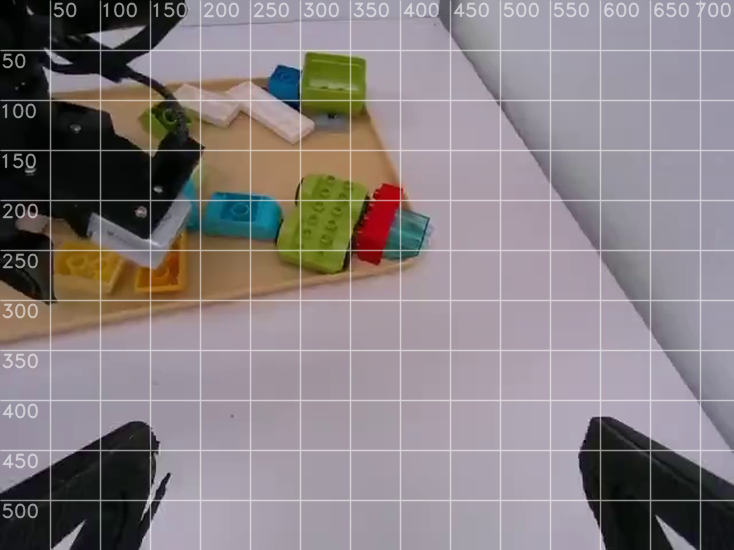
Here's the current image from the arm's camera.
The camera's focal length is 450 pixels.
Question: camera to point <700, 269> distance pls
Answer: about 36.1 cm

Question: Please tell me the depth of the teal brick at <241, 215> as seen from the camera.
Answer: about 36.7 cm

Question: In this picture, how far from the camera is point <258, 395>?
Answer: about 31.4 cm

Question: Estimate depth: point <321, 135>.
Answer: about 46.4 cm

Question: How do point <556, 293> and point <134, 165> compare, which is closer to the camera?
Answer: point <134, 165>

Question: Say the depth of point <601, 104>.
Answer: about 42.6 cm

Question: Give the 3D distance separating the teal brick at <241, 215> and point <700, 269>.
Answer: about 37.5 cm

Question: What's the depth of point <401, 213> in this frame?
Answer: about 37.9 cm

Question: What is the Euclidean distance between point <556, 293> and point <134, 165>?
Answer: about 34.0 cm

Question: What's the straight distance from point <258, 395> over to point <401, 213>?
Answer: about 18.4 cm

